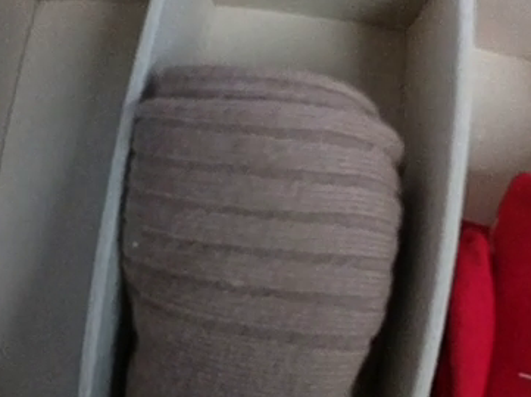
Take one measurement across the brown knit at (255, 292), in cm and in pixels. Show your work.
Real size ≈ 4.7 cm
Opposite edges: (126, 283), (386, 302)
Size in the image = √((386 - 126)² + (302 - 283)²) = 261 px
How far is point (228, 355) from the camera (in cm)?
8.2
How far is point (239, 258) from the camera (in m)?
0.08
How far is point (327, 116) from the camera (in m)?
0.08
